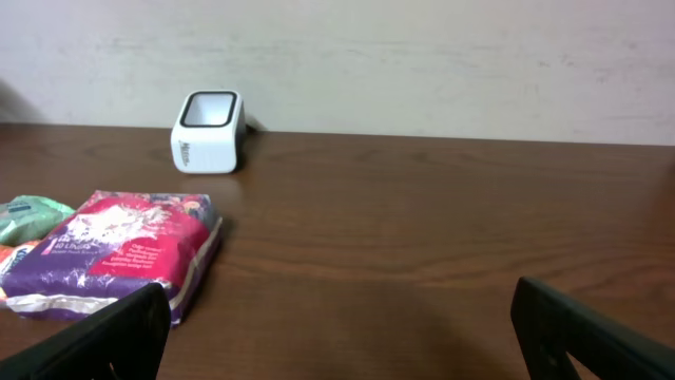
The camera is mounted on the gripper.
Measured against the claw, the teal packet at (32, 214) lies left.
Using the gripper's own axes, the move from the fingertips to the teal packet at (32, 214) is 304 mm left, 93 mm down and 223 mm forward.
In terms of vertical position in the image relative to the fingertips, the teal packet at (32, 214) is further up.
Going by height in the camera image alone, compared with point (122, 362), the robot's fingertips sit higher.
